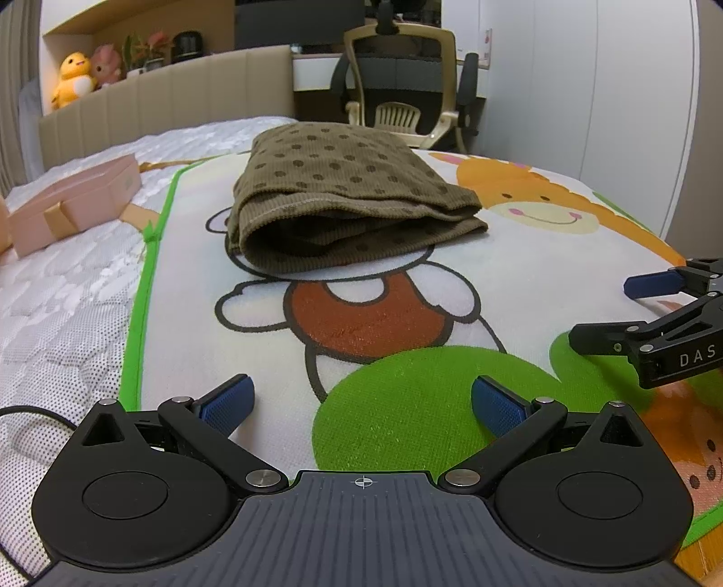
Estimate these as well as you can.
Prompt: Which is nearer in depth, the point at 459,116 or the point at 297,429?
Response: The point at 297,429

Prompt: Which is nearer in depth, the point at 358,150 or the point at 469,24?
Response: The point at 358,150

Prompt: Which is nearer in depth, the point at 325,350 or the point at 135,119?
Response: The point at 325,350

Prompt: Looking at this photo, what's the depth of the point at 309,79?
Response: 125.4 cm

